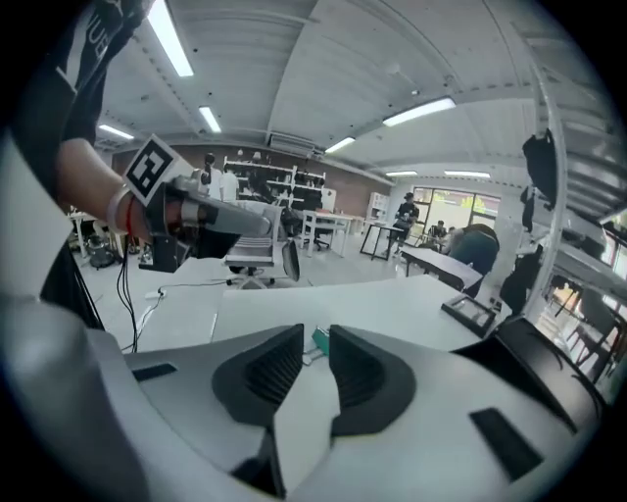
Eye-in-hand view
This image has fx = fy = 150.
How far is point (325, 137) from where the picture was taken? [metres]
Around 3.471 metres.

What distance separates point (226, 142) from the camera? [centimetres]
That's 350.9 centimetres.

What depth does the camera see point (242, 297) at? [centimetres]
Its depth is about 22.8 centimetres.

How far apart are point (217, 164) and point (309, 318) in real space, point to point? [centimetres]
It's about 539.1 centimetres.

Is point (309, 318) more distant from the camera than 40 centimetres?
no

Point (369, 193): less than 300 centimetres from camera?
no

